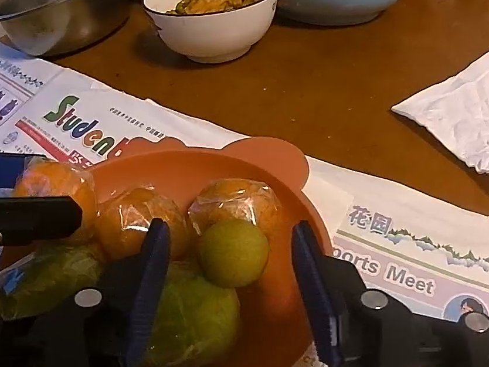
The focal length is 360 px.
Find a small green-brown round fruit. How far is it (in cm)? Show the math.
Location: (232, 248)
Edges: (197, 253), (268, 253)
Apparent size = 268 - 197 = 71 px
Physical size ≈ 2.7 cm
Depth = focal length * physical size / apparent size = 360 * 2.7 / 71 = 13.7 cm
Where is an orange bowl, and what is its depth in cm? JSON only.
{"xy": [274, 338], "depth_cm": 12.7}
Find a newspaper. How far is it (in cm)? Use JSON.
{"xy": [473, 267], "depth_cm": 14.5}
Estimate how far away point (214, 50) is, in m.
0.275
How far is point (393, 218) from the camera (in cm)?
17.3
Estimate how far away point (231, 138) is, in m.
0.231
